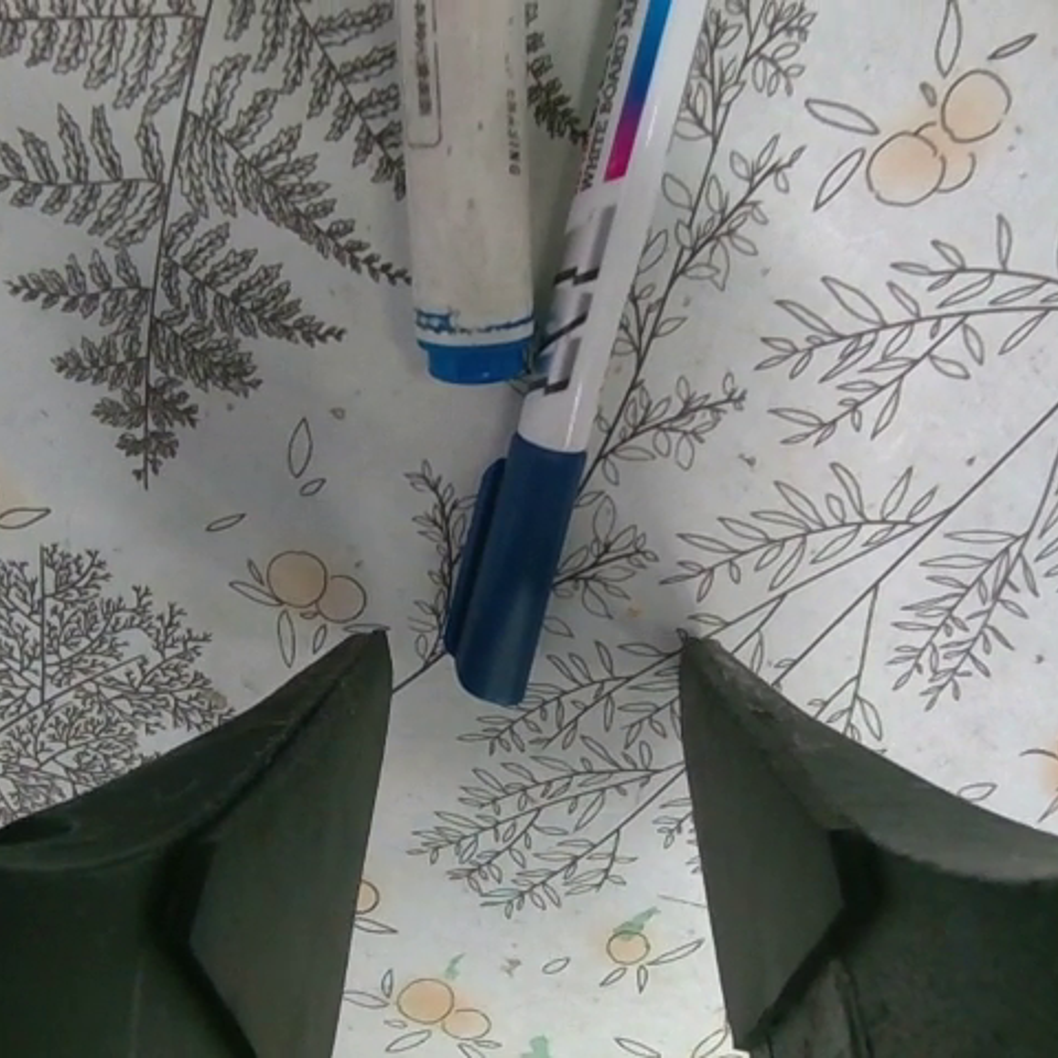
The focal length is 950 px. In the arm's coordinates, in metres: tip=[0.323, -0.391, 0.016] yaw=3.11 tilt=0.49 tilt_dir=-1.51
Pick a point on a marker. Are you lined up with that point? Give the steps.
Marker: pixel (466, 54)
Going straight down, the gripper lands at: (530, 658)
Error right in the image ≈ -0.007 m
Error up in the image ≈ 0.084 m
Image right, in the arm's axes = (cos(yaw), sin(yaw)) = (cos(3.11), sin(3.11)) = (-1.000, 0.032)
Image up, in the arm's axes = (-sin(yaw), cos(yaw)) = (-0.032, -1.000)
Move = error right × image right + error up × image up = -0.007 × (-1.000, 0.032) + 0.084 × (-0.032, -1.000) = (0.004, -0.084) m
New position = tip + move = (0.323, -0.391) + (0.004, -0.084) = (0.327, -0.475) m
Distance to move = √(0.004² + (-0.084)²) = 0.084 m
Lined up (within 0.02 m)? 0.084 ≥ 0.02, so no
